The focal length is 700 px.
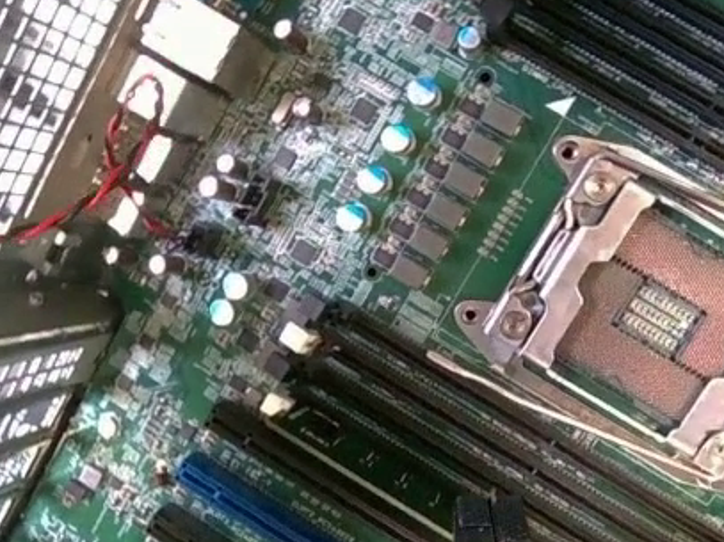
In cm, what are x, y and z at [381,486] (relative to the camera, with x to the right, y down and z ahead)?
(0.5, 5.8, 18.5)

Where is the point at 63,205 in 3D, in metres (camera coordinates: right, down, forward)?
(-0.084, -0.018, 0.208)

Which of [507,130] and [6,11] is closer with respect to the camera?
[6,11]

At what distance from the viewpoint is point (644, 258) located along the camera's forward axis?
0.631ft

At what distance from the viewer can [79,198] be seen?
212mm

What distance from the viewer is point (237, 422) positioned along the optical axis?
213 mm

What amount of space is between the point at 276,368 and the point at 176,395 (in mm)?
46

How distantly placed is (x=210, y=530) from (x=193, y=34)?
150 millimetres

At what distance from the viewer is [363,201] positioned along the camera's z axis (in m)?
0.213

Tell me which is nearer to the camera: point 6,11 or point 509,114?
point 6,11

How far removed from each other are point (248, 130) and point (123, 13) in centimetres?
4.7

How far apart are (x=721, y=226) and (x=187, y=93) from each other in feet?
0.498

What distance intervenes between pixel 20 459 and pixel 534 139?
0.610 feet

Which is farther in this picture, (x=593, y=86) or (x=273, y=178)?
(x=273, y=178)

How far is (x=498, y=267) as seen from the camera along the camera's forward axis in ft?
0.670

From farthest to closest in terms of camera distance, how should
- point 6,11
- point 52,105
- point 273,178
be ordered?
point 273,178 → point 52,105 → point 6,11

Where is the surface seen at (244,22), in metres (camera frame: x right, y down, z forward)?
(-0.032, -0.070, 0.206)

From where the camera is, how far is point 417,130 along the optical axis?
20.9 cm

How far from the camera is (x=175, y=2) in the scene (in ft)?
0.633

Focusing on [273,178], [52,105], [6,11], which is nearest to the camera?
[6,11]

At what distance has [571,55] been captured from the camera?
0.197 metres

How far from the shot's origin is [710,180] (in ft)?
0.624

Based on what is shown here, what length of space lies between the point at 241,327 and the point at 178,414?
3.6cm
